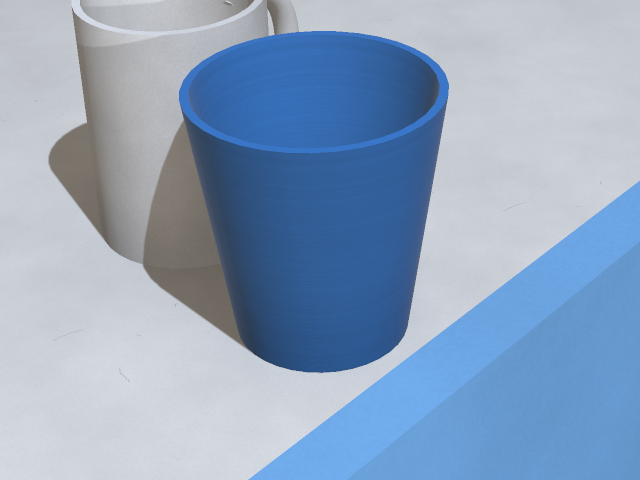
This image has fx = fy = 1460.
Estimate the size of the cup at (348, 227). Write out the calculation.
Actual size ≈ 11.4 cm
Endpoints: (298, 32), (381, 356)
Size in the image = √((381 − 298)² + (356 − 32)²) = 334 px
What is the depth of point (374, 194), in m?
0.445
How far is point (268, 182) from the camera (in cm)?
44.0
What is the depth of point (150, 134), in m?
0.516
